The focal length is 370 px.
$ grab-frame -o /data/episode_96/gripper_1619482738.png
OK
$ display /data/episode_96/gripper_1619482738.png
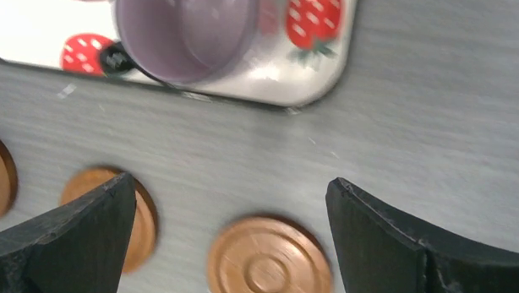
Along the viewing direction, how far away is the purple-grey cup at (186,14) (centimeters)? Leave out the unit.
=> 29
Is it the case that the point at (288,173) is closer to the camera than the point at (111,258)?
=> Nope.
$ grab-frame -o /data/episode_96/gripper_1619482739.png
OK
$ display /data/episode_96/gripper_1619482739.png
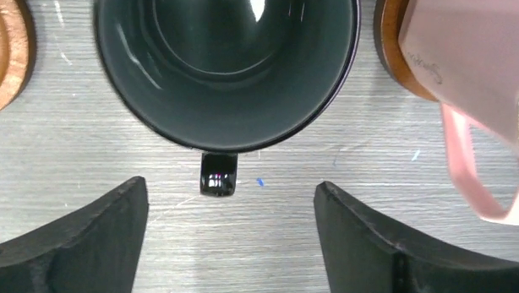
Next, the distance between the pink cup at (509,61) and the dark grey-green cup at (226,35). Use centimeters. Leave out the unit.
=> 13
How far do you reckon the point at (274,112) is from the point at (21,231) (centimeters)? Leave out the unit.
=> 22
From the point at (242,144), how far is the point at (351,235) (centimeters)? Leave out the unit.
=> 6
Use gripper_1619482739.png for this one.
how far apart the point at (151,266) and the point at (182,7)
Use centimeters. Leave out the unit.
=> 20
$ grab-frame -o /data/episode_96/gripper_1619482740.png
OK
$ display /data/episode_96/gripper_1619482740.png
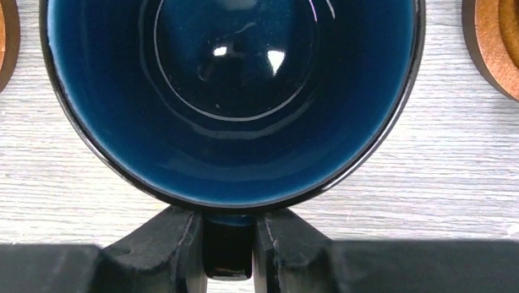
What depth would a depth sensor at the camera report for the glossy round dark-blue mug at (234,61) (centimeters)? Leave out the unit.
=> 15
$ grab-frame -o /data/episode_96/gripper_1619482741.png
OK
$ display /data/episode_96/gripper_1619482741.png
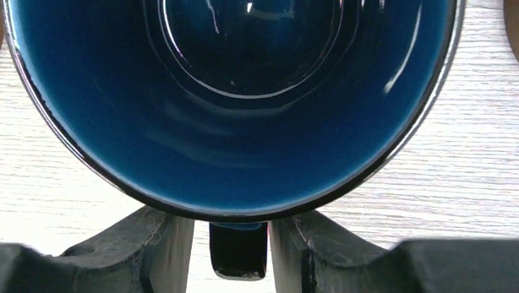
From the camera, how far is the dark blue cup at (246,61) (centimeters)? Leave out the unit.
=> 15
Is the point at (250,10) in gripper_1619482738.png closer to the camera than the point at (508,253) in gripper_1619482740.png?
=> Nope.
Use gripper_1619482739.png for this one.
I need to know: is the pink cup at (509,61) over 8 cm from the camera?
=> Yep.
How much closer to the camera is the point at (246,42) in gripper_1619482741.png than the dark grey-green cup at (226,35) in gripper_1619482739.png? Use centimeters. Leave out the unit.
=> 6
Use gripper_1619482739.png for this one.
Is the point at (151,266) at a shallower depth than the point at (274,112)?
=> Nope.
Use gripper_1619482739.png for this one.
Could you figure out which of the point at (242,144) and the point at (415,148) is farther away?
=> point at (415,148)
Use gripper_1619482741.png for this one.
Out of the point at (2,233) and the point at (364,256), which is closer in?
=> point at (364,256)
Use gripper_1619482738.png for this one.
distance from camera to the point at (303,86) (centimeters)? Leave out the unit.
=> 28
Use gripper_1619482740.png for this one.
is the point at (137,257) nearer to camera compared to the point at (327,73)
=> Yep.
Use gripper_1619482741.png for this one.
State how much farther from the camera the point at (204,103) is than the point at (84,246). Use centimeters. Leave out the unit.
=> 7
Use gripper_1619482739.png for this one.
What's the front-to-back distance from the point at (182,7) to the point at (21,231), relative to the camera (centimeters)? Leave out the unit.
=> 7
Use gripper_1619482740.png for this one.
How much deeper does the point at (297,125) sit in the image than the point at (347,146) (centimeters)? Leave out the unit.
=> 3
